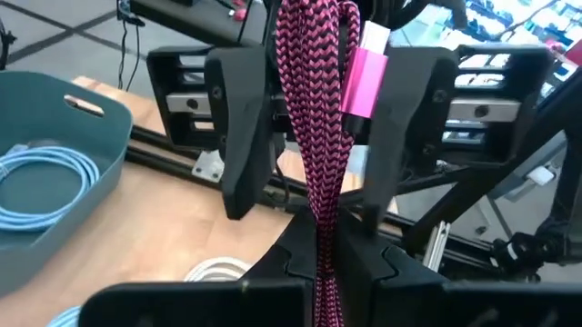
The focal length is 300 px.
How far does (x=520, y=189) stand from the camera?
91.37 inches

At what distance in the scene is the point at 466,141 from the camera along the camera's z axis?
15.2cm

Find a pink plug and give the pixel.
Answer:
(364,77)

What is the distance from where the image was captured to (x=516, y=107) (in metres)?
0.13

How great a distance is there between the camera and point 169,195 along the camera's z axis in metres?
0.49

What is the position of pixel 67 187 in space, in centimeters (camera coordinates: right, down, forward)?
(-33.3, 3.1, 43.0)

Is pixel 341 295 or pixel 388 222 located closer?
pixel 341 295

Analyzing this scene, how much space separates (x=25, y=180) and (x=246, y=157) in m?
0.49

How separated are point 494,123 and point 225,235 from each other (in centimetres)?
41.2

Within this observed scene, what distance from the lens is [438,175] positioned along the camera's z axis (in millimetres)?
468

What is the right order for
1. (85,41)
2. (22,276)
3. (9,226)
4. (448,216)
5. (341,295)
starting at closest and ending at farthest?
(341,295) < (22,276) < (9,226) < (448,216) < (85,41)

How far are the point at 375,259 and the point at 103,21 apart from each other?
309.3 centimetres

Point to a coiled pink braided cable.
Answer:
(318, 136)

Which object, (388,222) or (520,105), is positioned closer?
(520,105)

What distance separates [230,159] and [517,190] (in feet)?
9.45

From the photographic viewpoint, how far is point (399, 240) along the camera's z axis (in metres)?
0.59

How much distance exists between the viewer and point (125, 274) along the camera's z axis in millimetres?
382

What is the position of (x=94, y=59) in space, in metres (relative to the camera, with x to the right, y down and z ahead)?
(-1.389, -0.747, 2.028)

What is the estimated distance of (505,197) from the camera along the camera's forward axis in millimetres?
2348
